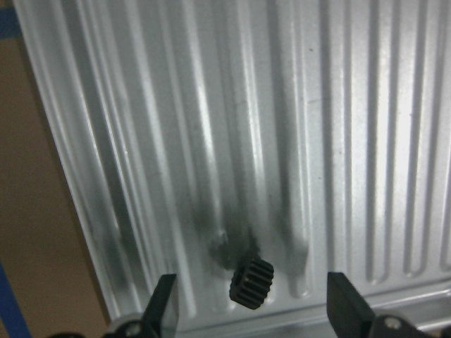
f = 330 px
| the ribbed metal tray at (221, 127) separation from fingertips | 80 millimeters |
